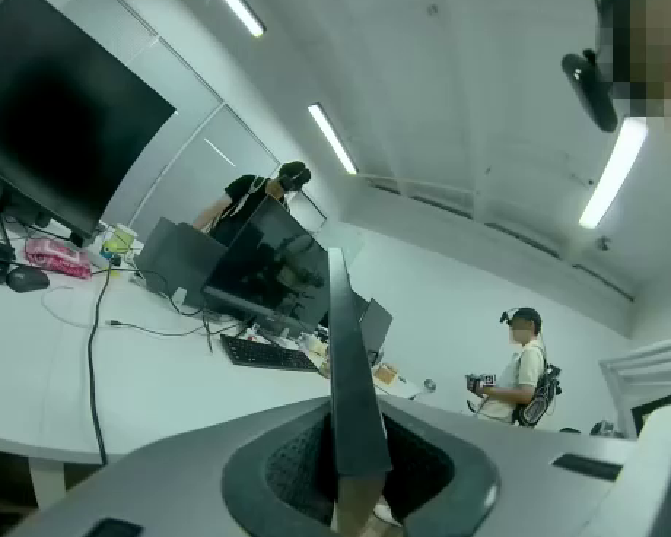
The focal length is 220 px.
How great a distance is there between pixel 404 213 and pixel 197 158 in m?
3.46

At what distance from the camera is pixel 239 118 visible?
8.534 ft

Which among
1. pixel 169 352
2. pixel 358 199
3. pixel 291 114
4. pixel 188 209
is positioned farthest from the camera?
pixel 358 199

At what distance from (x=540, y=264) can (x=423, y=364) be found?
242.8cm

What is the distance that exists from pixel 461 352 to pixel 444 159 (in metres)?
2.80

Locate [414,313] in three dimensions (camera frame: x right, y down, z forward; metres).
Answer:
(1.198, 0.662, 3.138)

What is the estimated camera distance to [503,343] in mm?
2445

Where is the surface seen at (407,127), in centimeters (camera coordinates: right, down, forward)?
(99.5, -202.9, 279.7)

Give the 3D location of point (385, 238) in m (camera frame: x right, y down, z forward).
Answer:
(0.910, -0.554, 3.940)

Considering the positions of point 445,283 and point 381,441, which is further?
point 445,283

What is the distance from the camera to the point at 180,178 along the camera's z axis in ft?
7.83

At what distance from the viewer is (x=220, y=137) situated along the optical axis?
254.7cm

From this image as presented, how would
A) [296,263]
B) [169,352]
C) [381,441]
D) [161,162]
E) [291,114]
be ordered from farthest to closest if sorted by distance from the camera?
[291,114] → [161,162] → [296,263] → [169,352] → [381,441]

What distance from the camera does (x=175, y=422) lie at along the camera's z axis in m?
0.25

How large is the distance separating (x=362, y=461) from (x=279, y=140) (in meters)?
3.78

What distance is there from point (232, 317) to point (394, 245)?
11.083 feet

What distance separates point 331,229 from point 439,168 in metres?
2.25

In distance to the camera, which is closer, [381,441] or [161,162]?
[381,441]

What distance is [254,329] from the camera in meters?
0.81

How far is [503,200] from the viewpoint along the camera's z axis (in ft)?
8.60

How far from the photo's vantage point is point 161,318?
0.50 meters

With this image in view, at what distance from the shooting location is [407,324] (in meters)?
3.10

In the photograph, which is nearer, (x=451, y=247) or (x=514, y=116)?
(x=514, y=116)
